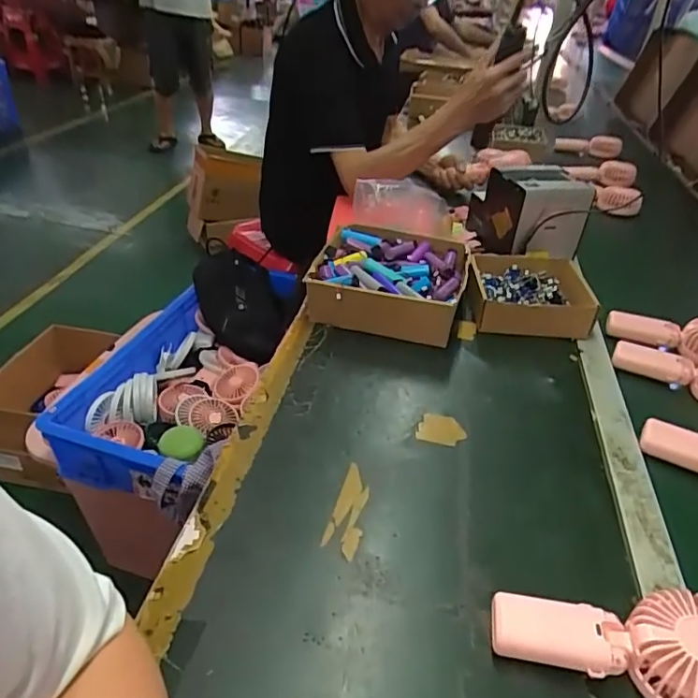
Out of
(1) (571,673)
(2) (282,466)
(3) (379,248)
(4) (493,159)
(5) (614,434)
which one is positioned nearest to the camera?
(1) (571,673)

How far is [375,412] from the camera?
24.07 inches

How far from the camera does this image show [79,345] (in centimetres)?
142.0

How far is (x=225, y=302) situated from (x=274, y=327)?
120mm

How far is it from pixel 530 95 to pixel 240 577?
132.8cm

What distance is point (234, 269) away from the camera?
1133 millimetres

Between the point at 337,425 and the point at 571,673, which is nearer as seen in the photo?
the point at 571,673

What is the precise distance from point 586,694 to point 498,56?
0.86 metres

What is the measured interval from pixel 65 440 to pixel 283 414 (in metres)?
0.39

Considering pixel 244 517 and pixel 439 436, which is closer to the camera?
pixel 244 517

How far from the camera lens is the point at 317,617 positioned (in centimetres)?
42.1

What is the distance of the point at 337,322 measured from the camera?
28.88 inches

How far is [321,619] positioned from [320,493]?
12.0 centimetres

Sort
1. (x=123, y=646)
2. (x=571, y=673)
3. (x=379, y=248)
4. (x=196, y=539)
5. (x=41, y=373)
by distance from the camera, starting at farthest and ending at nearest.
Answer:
(x=41, y=373) → (x=379, y=248) → (x=196, y=539) → (x=571, y=673) → (x=123, y=646)

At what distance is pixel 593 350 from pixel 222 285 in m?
0.75

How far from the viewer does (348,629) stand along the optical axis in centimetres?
41.7

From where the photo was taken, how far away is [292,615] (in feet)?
1.39

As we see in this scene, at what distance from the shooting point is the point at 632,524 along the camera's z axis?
50.7 centimetres

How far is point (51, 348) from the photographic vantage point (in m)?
1.43

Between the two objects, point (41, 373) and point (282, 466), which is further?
point (41, 373)

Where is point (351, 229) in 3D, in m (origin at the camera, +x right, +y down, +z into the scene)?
(0.004, -0.186, 0.826)

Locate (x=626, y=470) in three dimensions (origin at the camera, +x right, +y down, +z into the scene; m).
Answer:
(0.293, 0.128, 0.557)

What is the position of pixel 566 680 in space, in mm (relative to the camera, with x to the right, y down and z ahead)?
(163, 248, 395)
